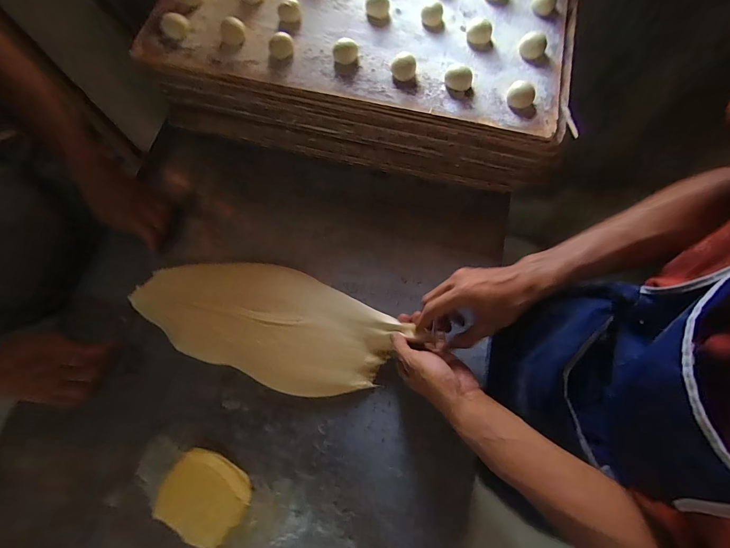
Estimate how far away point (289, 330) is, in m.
0.447
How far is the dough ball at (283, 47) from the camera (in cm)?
44.6
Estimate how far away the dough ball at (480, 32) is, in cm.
46.0
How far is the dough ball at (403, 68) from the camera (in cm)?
43.7
